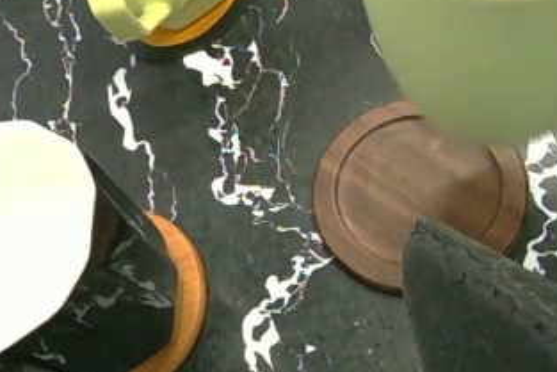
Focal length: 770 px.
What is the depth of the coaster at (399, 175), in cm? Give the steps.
Actual size ≈ 8.6 cm
Edges: (321, 164), (508, 247)
Size in pixels = √((508 − 321)² + (247 − 164)²) = 205 px
Depth = focal length × actual size ÷ size in pixels = 770 × 8.6 ÷ 205 = 32.3 cm
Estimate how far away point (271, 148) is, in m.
0.37
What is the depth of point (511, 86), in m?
0.20
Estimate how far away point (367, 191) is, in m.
0.34
